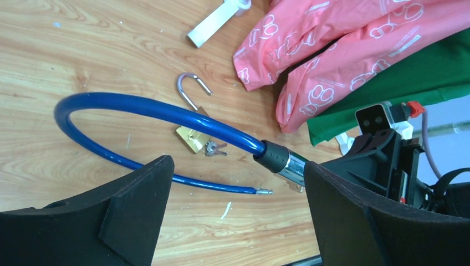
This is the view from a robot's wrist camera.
- Do we move right or left to line up with the green cloth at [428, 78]?
- right
- Left or right: where is the brass padlock relative to the jaws?
- left
- How far forward must the end effector still travel before its fingertips draw even with the green cloth? (Unit: inches)
- roughly 7.4 inches
- fingertips to the brass padlock, forward component along the tool axis only? (Unit: inches)
- roughly 6.2 inches
